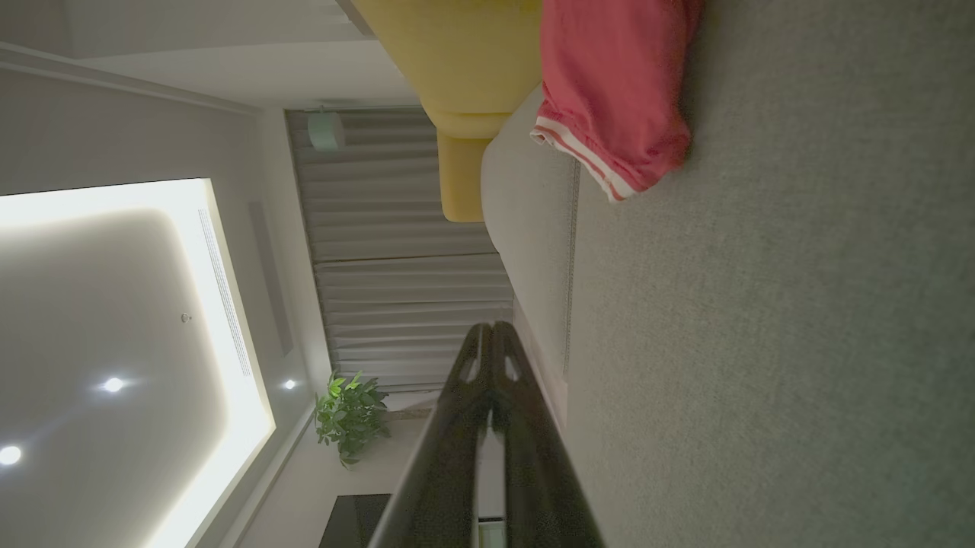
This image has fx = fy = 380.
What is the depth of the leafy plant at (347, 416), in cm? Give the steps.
True size ≈ 70.9 cm
Edges: (318, 441), (378, 391)
Apparent size = √((378 − 318)² + (441 − 391)²) = 78 px
Distance from the camera = focal length × true size ÷ apparent size = 380 × 70.9 ÷ 78 = 345.4 cm
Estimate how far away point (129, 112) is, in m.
2.051
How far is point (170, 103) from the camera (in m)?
2.340
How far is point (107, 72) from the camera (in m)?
1.772
